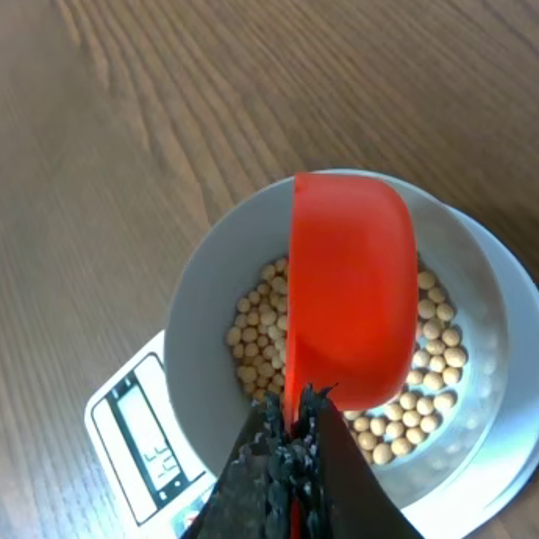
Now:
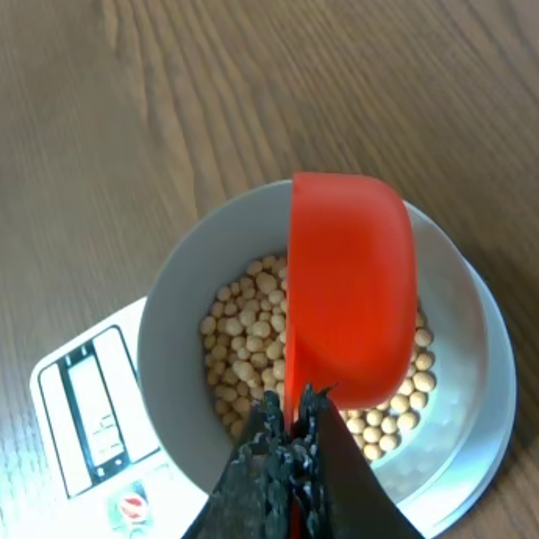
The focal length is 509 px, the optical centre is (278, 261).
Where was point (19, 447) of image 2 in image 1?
[87, 483]
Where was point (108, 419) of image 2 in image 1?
[161, 444]
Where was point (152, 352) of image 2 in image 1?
[180, 369]
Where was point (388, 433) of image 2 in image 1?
[426, 414]
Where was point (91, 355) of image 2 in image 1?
[135, 385]
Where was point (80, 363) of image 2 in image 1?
[126, 394]
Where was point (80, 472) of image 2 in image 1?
[144, 498]
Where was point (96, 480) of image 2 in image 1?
[160, 504]
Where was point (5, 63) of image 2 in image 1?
[13, 123]
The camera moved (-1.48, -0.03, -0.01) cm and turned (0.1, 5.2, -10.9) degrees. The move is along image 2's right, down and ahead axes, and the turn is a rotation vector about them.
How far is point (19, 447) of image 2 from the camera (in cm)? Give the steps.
In image 1: (87, 483)
Lens distortion: small
Corrected for the turn = (87, 483) rotated by (-0.1, -5.2, 10.9) degrees = (-9, 447)
Disparity in x = -9 - 19 = -28 px
Pixels from centre = -9 - 278 = -287 px
Depth = (focal length * move right - pixels from centre * move ahead) / disparity = (509 * (-1.48) - (-287) * (-0.01)) / (-28) = (-753.32 - 2.87) / (-28) = -756.19 / (-28) = 27.0 cm
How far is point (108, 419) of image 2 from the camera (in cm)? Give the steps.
In image 1: (161, 444)
Lens distortion: small
Corrected for the turn = (161, 444) rotated by (-0.1, -5.2, 10.9) degrees = (77, 420)
Disparity in x = 77 - 108 = -31 px
Pixels from centre = 77 - 278 = -201 px
Depth = (focal length * move right - pixels from centre * move ahead) / disparity = (509 * (-1.48) - (-201) * (-0.01)) / (-31) = (-753.32 - 2.01) / (-31) = -755.33 / (-31) = 24.4 cm
